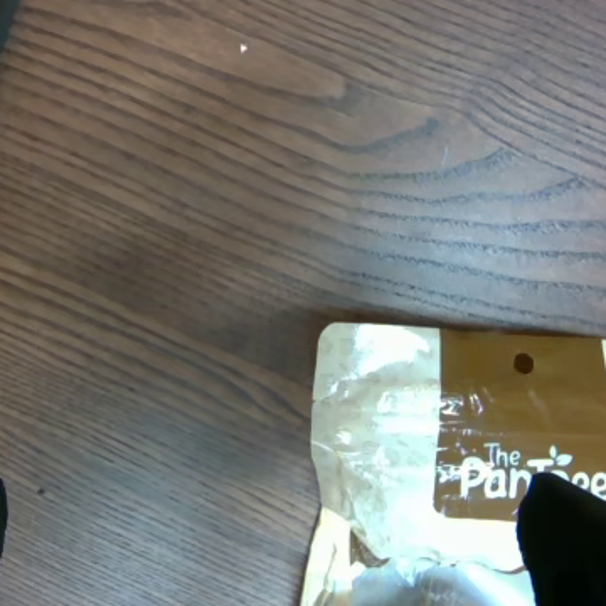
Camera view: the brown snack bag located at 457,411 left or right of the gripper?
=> Right.
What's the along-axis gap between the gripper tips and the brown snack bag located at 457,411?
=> About 8.2 cm.
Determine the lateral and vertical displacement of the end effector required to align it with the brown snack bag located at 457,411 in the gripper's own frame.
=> Right 7.1 cm, down 4.4 cm.
